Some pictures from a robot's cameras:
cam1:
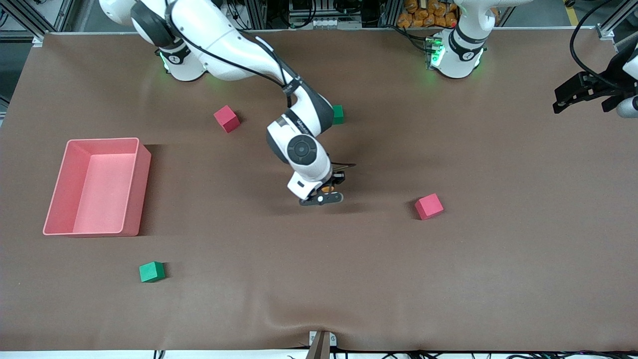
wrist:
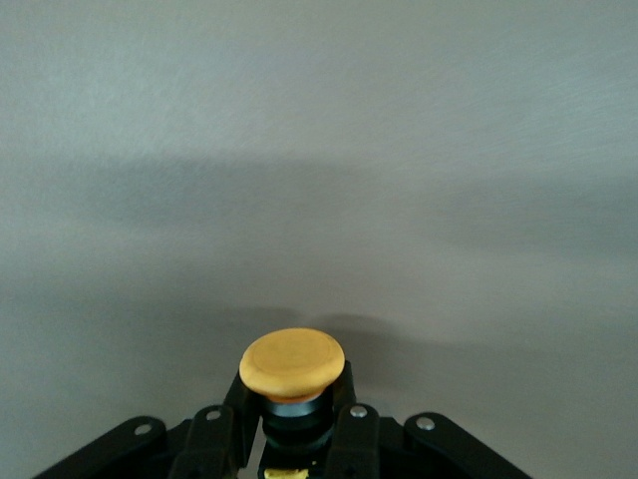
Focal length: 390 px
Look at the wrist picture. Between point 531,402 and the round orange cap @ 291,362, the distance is 5 in.
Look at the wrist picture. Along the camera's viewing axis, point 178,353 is 8 in out.
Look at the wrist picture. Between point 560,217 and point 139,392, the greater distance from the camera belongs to point 139,392.
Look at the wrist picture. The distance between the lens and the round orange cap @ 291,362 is 5 in.
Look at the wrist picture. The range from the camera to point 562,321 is 7 in.
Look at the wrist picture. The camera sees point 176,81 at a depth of 6 in.
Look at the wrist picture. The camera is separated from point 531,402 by 7 in.
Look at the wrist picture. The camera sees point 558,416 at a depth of 7 in.
